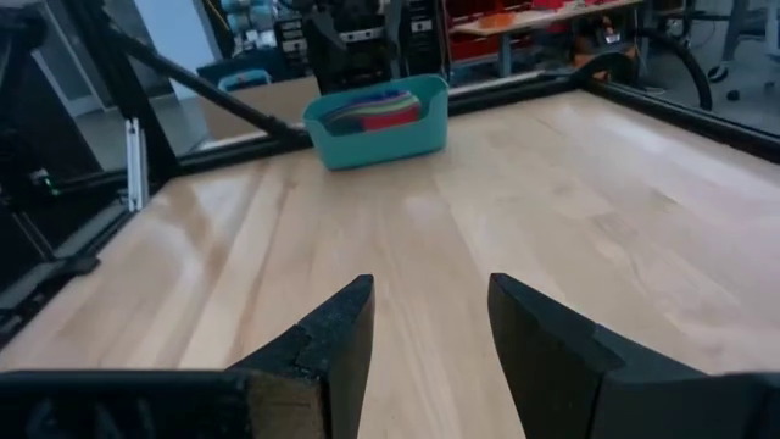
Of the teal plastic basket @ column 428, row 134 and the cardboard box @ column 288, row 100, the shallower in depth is the teal plastic basket.
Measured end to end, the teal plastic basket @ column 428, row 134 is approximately 17.8cm.
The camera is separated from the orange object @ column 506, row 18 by 268.0cm.
